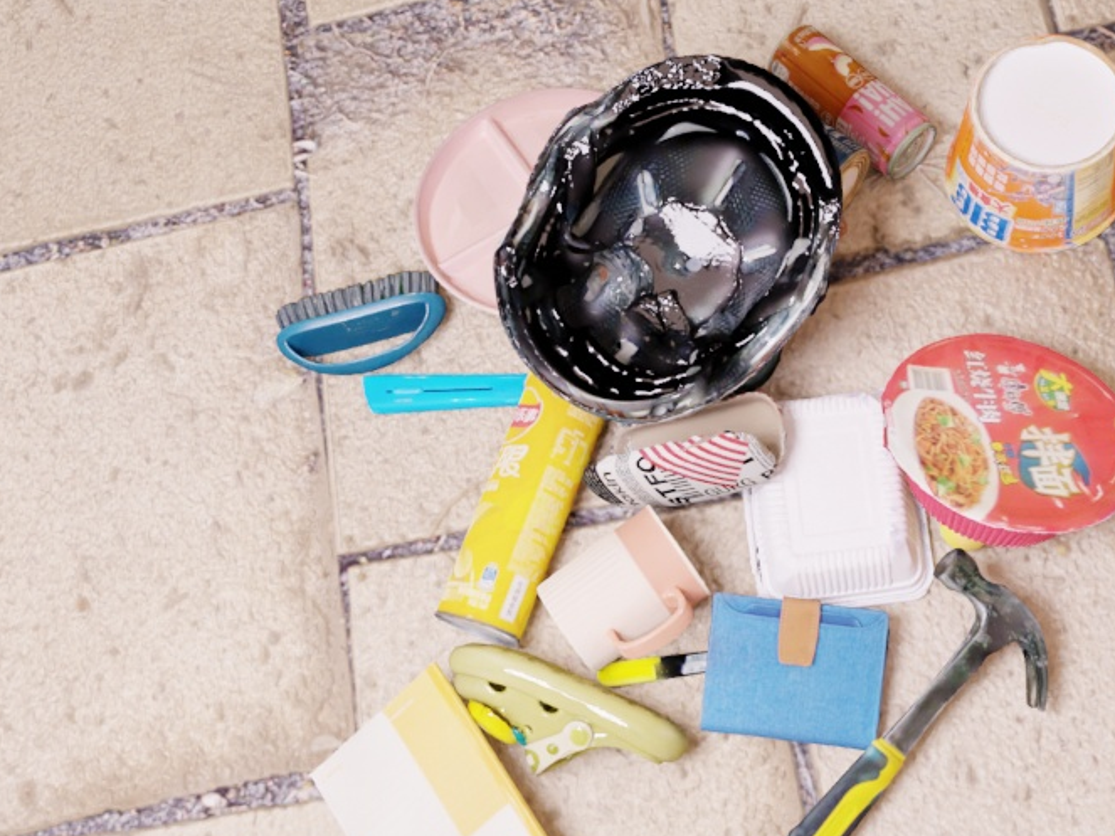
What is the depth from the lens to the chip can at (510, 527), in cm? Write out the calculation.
Edge pixels: (567, 400), (475, 636)
Real size parallel to the image plane ≈ 19.6 cm
Size in the image = sqrt((567 - 475)^2 + (636 - 400)^2) = 253 px
Focal length ≈ 1540 px
Depth = focal length * real size / size in the image = 1540 * 19.6 / 253 = 119.3 cm
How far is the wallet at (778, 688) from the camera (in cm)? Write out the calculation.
Edge pixels: (707, 661), (884, 680)
Real size parallel to the image plane ≈ 13.1 cm
Size in the image = sqrt((884 - 707)^2 + (680 - 661)^2) = 178 px
Depth = focal length * real size / size in the image = 1540 * 13.1 / 178 = 113.3 cm
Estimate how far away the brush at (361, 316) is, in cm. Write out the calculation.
Edge pixels: (278, 348), (446, 304)
Real size parallel to the image plane ≈ 14.3 cm
Size in the image = sqrt((446 - 278)^2 + (348 - 304)^2) = 174 px
Depth = focal length * real size / size in the image = 1540 * 14.3 / 174 = 126.6 cm
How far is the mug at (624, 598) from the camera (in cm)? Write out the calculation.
Edge pixels: (566, 641), (686, 554)
Real size parallel to the image plane ≈ 11.0 cm
Size in the image = sqrt((686 - 566)^2 + (641 - 554)^2) = 148 px
Depth = focal length * real size / size in the image = 1540 * 11.0 / 148 = 114.5 cm
